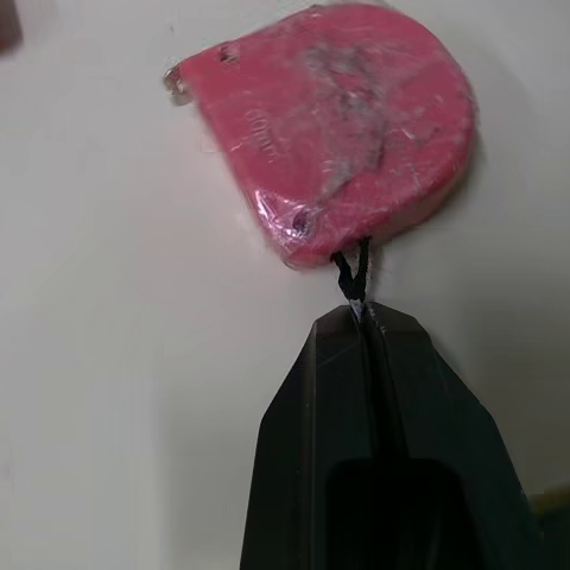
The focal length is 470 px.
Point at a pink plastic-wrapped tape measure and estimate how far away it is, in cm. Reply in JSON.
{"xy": [335, 131], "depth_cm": 10.1}
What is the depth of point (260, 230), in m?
0.106
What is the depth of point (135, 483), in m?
0.091
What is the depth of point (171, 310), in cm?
10.2
